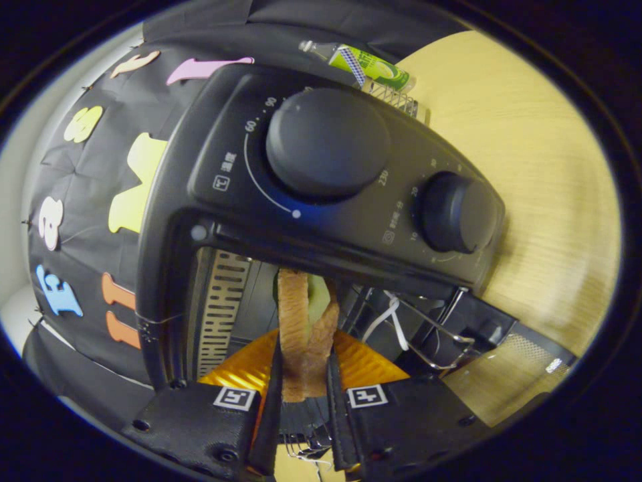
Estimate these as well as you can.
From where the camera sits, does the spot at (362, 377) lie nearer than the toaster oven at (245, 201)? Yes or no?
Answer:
no
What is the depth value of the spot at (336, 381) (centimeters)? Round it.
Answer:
8 centimeters
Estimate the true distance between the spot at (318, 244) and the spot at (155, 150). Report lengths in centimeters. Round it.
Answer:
70 centimeters
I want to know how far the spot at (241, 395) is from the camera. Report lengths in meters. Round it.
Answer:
0.06 meters
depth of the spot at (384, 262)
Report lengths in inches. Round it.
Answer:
3 inches
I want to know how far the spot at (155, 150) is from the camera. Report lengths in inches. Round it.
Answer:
18 inches
